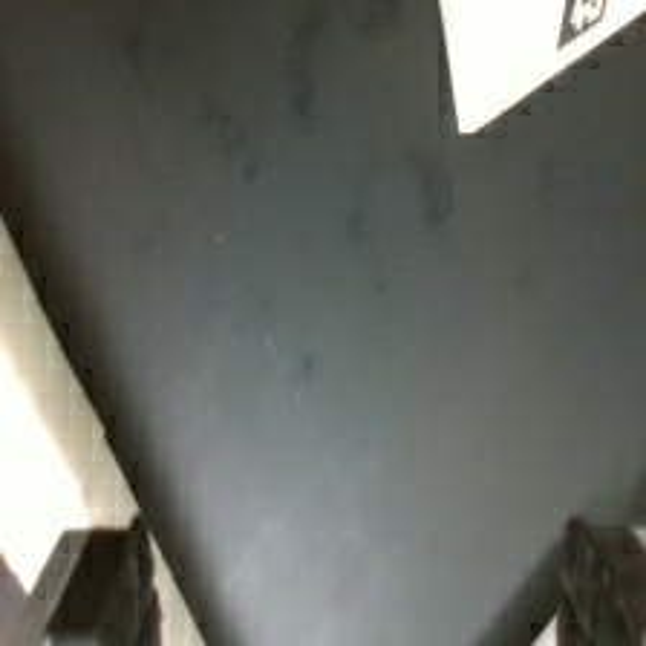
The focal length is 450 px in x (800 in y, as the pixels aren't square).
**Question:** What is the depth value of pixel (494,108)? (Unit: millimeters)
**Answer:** 169 mm

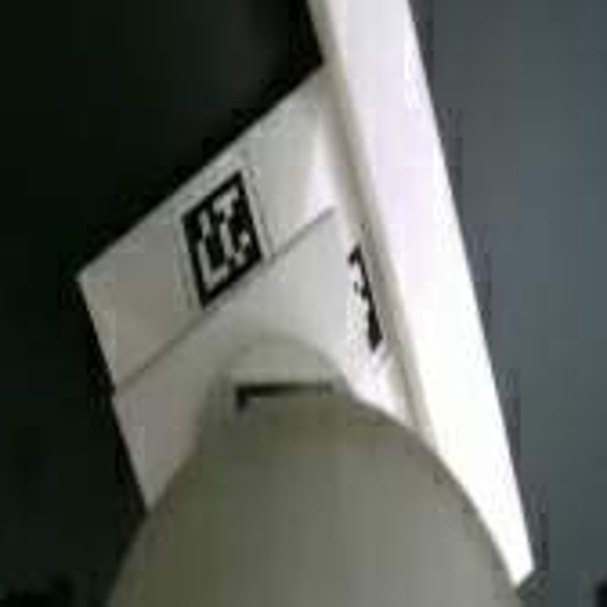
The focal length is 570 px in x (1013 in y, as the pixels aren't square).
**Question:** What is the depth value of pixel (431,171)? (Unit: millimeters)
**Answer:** 163 mm

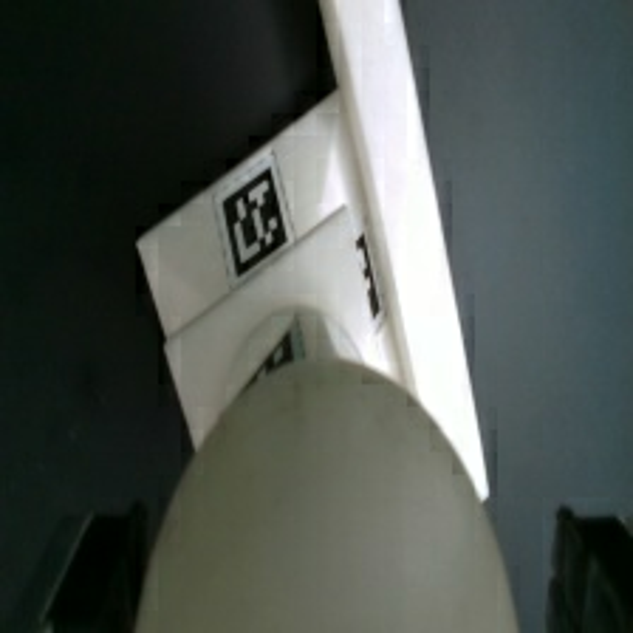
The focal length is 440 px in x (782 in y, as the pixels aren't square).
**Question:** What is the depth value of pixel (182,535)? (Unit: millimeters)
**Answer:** 65 mm

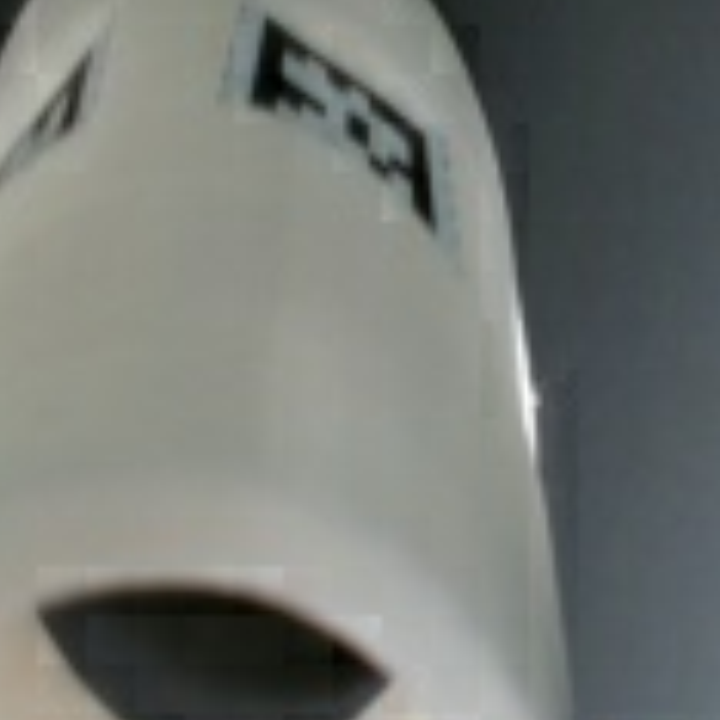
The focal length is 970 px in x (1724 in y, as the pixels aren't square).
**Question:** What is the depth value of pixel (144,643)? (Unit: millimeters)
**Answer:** 170 mm

